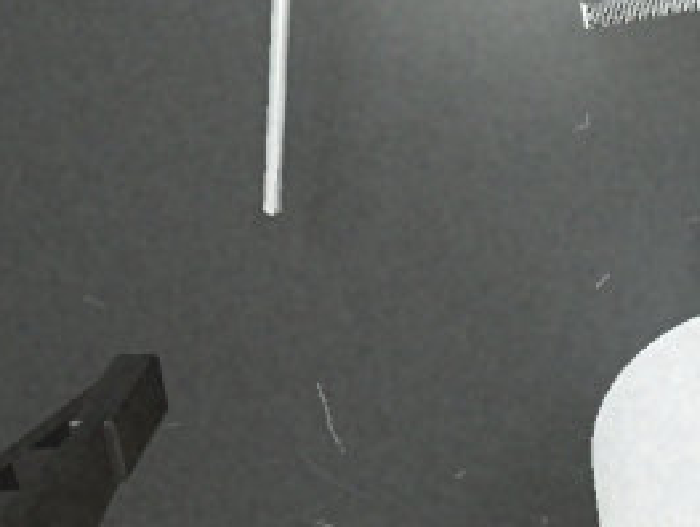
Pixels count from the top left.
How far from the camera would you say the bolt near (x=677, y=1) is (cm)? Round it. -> 14 centimeters
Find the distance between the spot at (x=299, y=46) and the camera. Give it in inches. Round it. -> 6 inches
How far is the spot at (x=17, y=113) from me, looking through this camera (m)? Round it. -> 0.18 meters
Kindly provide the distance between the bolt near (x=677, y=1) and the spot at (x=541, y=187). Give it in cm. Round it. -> 5 centimeters
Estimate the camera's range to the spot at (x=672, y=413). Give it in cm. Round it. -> 16 centimeters
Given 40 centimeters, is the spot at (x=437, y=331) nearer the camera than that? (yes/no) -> yes
